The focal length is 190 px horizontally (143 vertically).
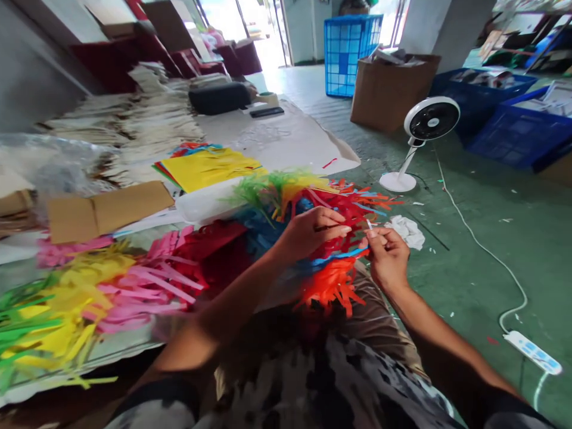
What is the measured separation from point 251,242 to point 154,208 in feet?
0.902

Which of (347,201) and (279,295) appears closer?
(279,295)

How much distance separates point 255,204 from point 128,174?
0.435 m

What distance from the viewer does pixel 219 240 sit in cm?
42.5

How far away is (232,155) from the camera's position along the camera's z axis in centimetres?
64.7

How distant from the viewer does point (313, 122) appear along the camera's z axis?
0.802 metres

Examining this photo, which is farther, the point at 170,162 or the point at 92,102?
the point at 92,102

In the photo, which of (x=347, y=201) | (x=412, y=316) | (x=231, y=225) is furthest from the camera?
(x=231, y=225)

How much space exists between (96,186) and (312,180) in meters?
0.627

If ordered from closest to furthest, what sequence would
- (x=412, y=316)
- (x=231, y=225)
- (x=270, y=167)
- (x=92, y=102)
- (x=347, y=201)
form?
1. (x=412, y=316)
2. (x=347, y=201)
3. (x=231, y=225)
4. (x=270, y=167)
5. (x=92, y=102)

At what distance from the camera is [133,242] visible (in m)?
0.541

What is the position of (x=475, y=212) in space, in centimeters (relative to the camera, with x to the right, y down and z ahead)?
(142.4, -1.7, 120.4)

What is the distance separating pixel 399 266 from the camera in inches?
11.06

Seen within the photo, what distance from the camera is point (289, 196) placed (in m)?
0.428

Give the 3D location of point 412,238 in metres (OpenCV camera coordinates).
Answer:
(0.267, 0.067, 0.359)

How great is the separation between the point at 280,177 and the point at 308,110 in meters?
2.764

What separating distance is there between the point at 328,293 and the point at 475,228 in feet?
4.942

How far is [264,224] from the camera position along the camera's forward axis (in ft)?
1.399

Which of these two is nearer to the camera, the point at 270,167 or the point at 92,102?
the point at 270,167

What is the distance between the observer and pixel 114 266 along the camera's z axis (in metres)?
0.429

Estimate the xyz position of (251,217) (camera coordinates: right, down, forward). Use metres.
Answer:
(-0.078, 0.008, 0.452)

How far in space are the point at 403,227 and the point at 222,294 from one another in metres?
0.375

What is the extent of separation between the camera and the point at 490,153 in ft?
4.949
